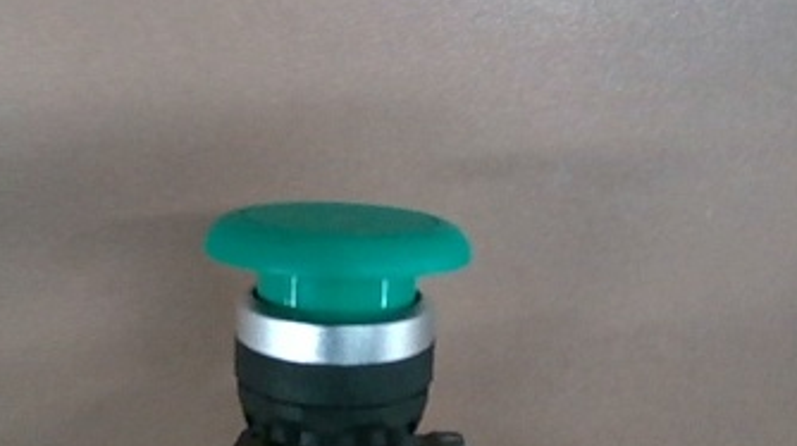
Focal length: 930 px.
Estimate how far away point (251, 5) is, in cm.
19.5
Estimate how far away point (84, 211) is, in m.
0.20
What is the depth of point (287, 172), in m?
0.20
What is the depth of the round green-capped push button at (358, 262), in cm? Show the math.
True size ≈ 3.4 cm
Edge pixels: (225, 262), (466, 262)
Size in the image = 466 - 225 = 241 px
Depth = focal length · true size / size in the image = 930 · 3.4 / 241 = 13.1 cm
